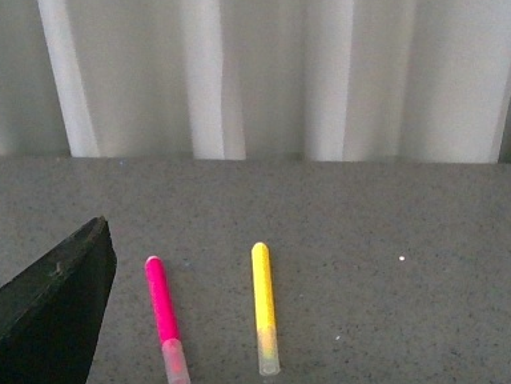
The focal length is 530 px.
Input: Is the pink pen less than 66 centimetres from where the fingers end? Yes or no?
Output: Yes.
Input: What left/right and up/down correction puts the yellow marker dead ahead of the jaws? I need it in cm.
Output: 2.0 left, 28.3 down
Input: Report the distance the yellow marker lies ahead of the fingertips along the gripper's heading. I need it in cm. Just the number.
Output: 22.0
